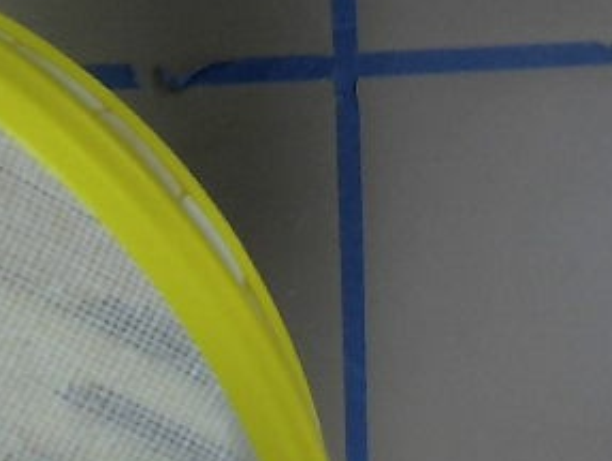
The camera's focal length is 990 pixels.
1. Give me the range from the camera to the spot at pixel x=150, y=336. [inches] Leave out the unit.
5.8
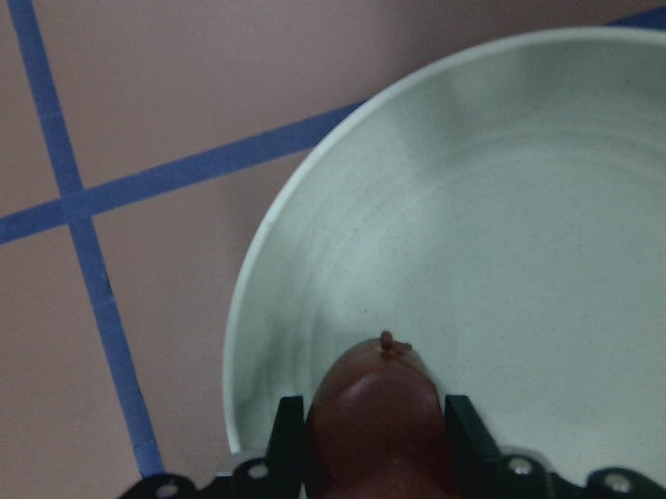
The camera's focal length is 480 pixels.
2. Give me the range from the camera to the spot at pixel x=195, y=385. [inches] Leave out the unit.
6.9
